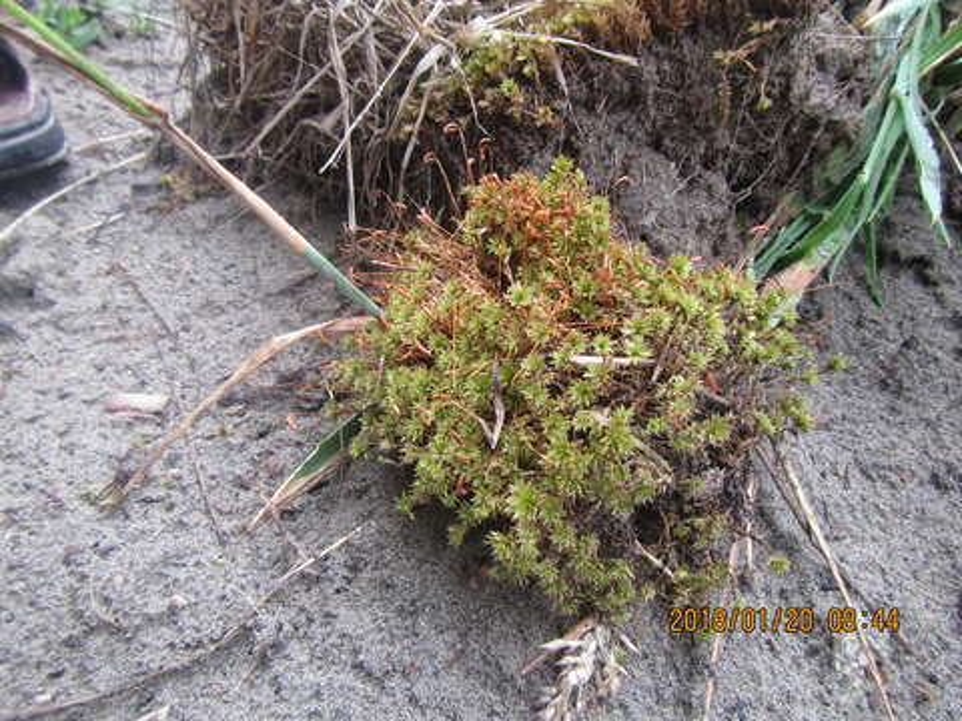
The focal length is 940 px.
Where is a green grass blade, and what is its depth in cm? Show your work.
Pixel: (918, 129)
Edges: (916, 29), (936, 223)
Apparent size = sqrt((936 - 916)**2 + (223 - 29)**2) = 195 px
True size ~ 5.2 cm
Depth = focal length * true size / apparent size = 940 * 5.2 / 195 = 25.1 cm
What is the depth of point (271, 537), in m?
0.21
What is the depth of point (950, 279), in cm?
26.2
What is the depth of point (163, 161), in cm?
33.6
